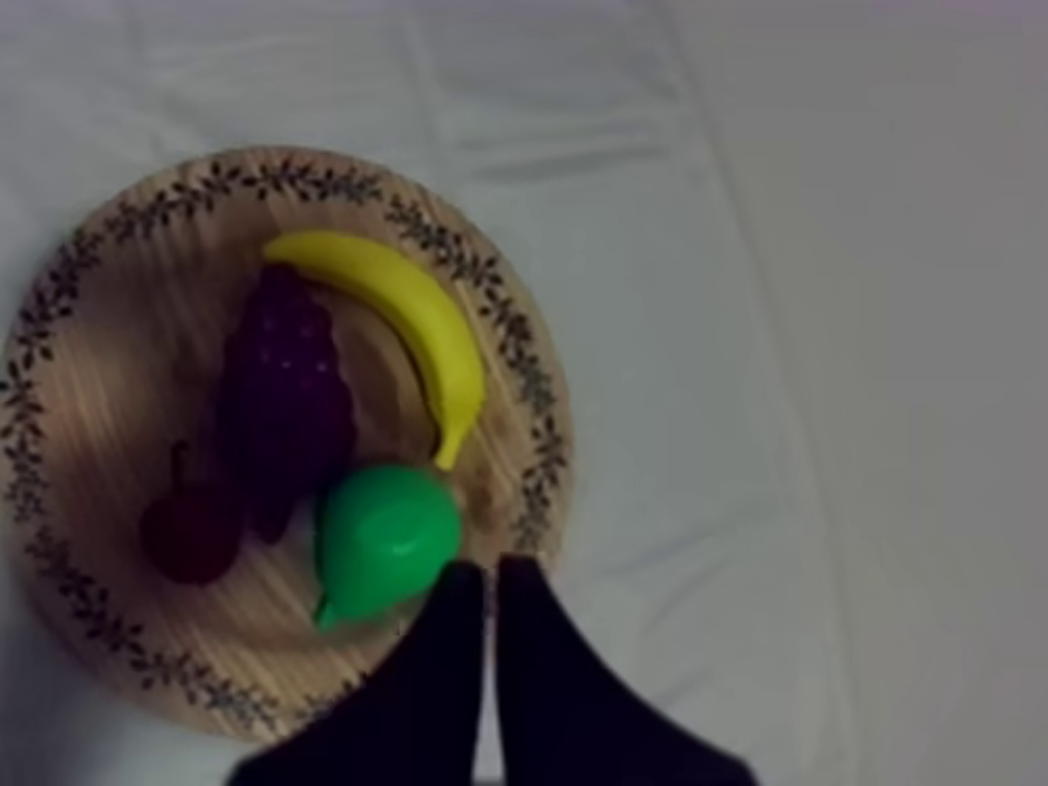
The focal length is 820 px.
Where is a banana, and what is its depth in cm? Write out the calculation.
Position in the image: (434, 329)
Opposite edges: (319, 230), (476, 420)
Size in the image = √((476 - 319)² + (420 - 230)²) = 246 px
True size ≈ 12.4 cm
Depth = focal length × true size / size in the image = 820 × 12.4 / 246 = 41.3 cm
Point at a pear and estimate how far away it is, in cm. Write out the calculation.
Position in the image: (381, 542)
Opposite edges: (314, 546), (459, 546)
Size in the image = 459 - 314 = 145 px
True size ≈ 6.7 cm
Depth = focal length × true size / size in the image = 820 × 6.7 / 145 = 37.9 cm
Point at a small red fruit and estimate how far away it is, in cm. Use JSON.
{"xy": [193, 534], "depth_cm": 32.9}
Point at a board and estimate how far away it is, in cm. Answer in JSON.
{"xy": [90, 356], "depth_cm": 35.0}
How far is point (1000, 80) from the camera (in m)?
0.392
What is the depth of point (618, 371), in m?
0.482
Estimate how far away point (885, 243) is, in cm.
47.6
